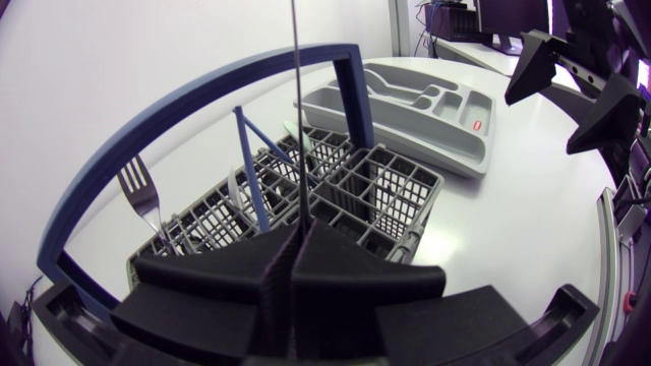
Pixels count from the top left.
What's the depth to pixel x=447, y=99 in inches? A rough figure will do. -> 16
How far is pixel x=475, y=173 away from pixel x=447, y=99 in inches? A rough figure will do. -> 9
Estimate how far from the lens pixel x=182, y=96 is. [inches] A rough figure will do. -> 3
